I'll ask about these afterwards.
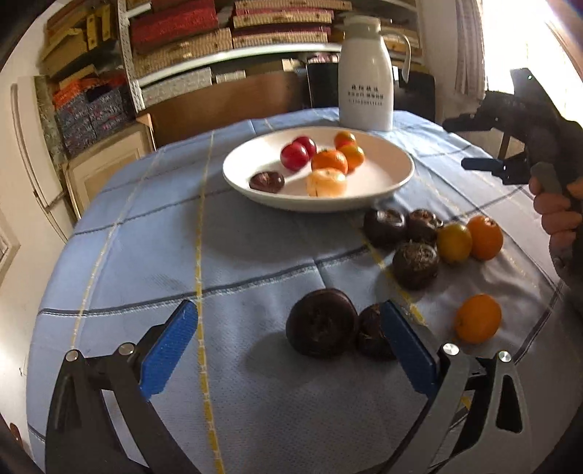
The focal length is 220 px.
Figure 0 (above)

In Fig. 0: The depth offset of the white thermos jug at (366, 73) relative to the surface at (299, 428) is 0.274 m.
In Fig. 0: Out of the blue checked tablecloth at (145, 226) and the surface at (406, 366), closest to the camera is the surface at (406, 366).
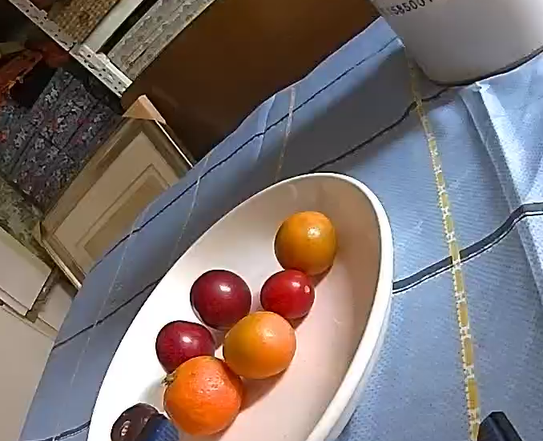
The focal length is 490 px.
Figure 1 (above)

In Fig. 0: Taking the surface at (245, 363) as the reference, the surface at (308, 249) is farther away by 0.072 m.
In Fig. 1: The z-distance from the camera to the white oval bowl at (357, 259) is 0.267 m.
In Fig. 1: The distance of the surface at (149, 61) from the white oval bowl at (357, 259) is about 1.158 m.
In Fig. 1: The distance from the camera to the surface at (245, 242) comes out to 0.373 m.
